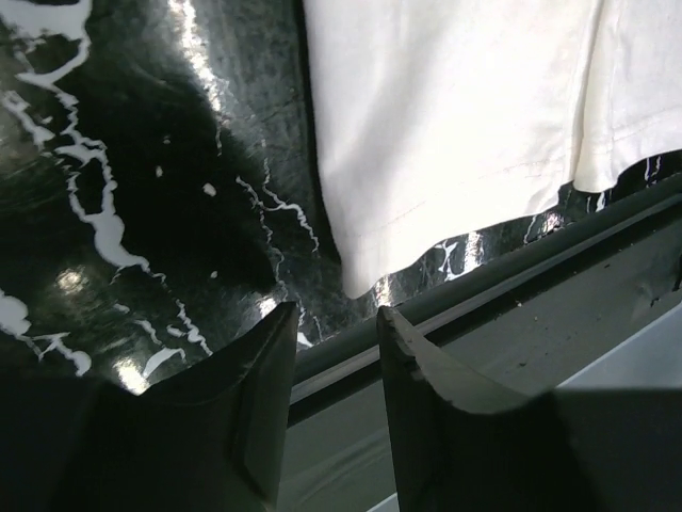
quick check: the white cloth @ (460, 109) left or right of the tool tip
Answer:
right
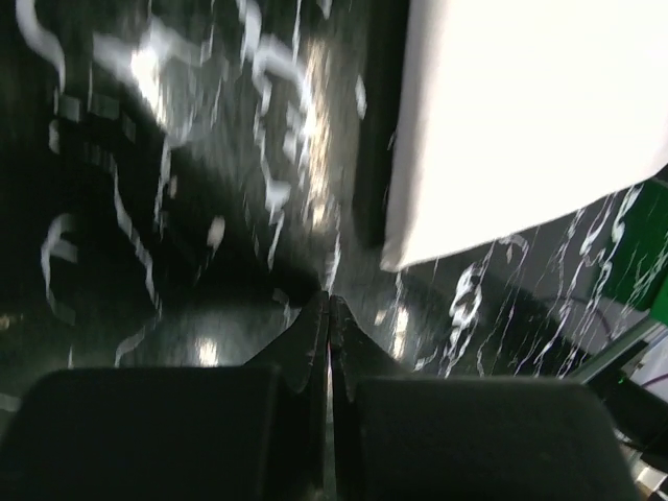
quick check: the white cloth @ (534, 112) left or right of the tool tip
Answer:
right
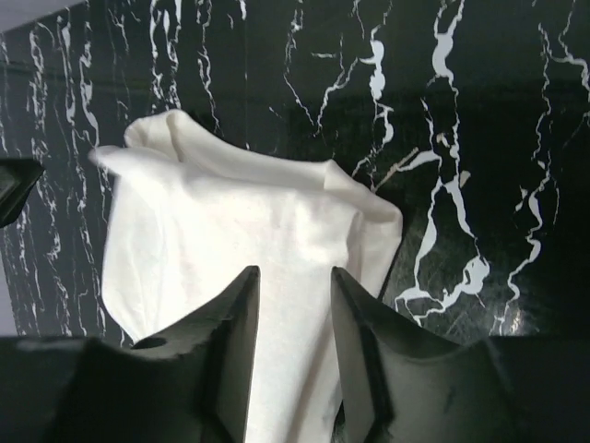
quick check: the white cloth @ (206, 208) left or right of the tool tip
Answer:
left
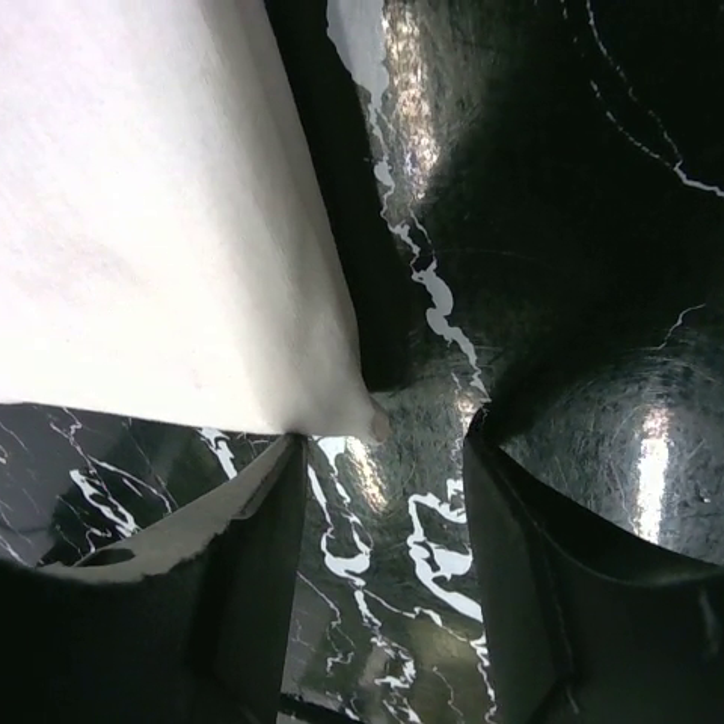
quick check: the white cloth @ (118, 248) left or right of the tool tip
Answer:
left
